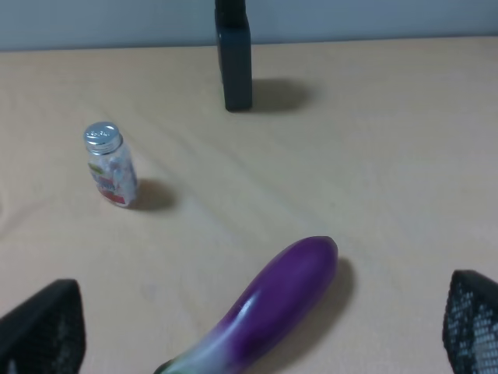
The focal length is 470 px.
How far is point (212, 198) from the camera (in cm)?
49.8
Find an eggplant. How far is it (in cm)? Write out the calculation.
Pixel: (292, 282)
Endpoints: (237, 300), (277, 342)
Apparent span = √((277 − 237)² + (342 − 300)²) = 58 px
Actual span ≈ 4.4 cm
Depth = focal length × actual span / apparent span = 470 × 4.4 / 58 = 35.7 cm
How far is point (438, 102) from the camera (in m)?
0.605
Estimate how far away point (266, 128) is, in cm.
57.3
